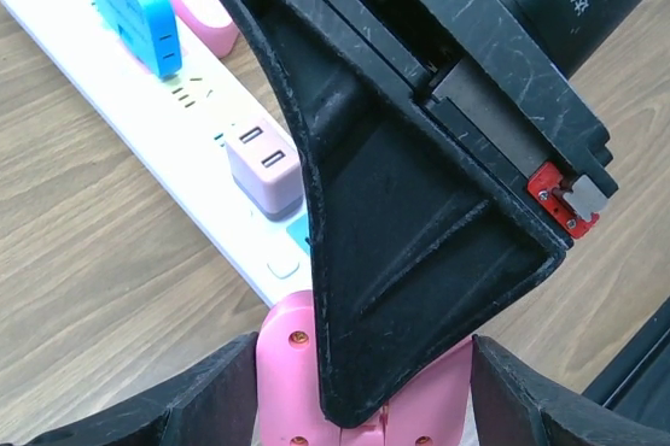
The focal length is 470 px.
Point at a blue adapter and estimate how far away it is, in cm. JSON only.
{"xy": [141, 28], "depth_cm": 25.7}
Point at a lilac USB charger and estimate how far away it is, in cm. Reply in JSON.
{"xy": [264, 168], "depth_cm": 23.8}
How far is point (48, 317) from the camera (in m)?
0.27
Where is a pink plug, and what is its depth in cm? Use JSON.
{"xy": [285, 402], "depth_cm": 14.0}
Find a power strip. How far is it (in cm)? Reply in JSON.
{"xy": [152, 131], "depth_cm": 28.1}
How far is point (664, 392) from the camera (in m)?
0.32
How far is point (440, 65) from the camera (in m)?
0.10
